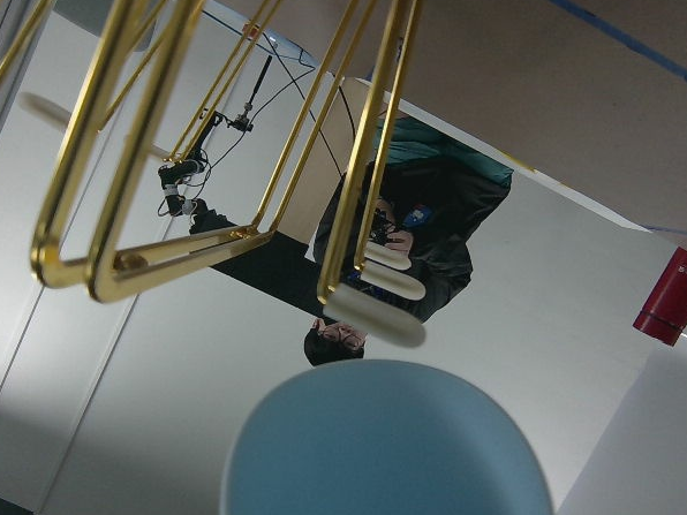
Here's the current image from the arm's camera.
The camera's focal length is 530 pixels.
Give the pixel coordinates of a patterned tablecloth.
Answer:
I can't find the patterned tablecloth in this picture.
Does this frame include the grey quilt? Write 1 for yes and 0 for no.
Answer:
0
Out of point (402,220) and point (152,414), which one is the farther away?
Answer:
My answer is point (152,414).
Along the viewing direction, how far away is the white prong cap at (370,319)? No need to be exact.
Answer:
Looks like 124 millimetres.
